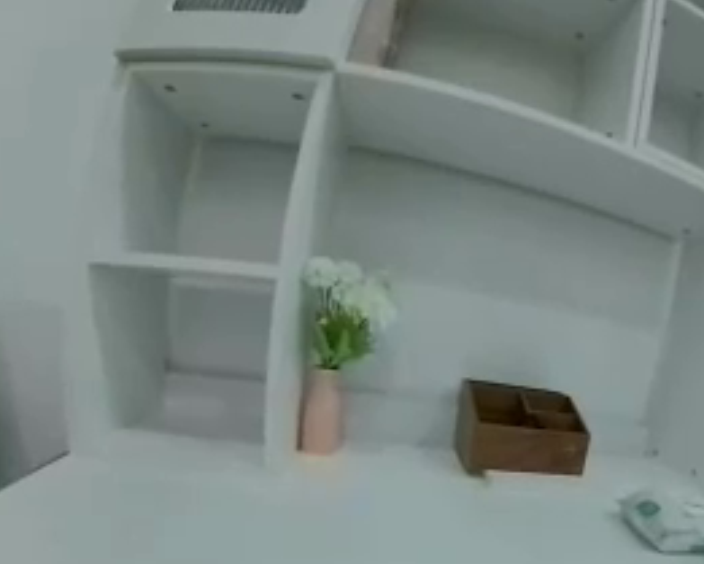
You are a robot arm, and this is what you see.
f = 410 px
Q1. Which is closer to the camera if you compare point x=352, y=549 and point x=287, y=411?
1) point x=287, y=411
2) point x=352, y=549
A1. 2)

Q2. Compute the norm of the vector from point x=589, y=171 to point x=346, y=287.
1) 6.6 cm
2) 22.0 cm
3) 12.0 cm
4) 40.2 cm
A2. 4)

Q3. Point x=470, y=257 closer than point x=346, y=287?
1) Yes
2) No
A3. 2)

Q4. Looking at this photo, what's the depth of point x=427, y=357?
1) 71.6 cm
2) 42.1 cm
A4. 1)

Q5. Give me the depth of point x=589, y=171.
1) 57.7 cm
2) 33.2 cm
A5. 1)

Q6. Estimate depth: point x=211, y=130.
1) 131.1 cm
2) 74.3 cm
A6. 2)

